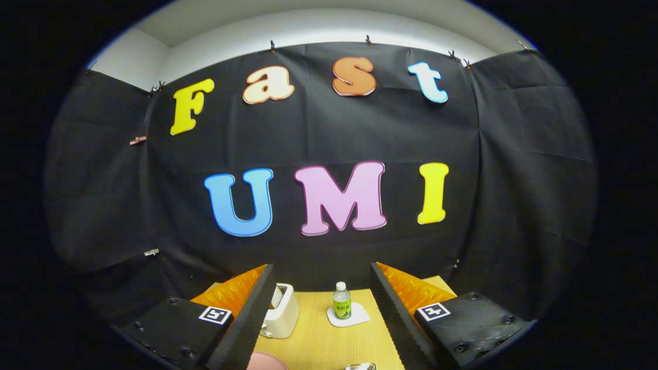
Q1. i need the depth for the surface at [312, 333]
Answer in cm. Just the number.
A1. 45.6

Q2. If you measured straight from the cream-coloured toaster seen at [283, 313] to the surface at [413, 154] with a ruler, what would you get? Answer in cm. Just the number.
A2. 78.0

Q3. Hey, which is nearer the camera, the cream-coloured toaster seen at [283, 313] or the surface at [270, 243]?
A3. cream-coloured toaster seen at [283, 313]

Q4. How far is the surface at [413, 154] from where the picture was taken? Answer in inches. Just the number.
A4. 27.3

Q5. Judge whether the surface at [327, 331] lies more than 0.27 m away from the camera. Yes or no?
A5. yes

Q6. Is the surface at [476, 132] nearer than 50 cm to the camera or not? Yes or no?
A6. no

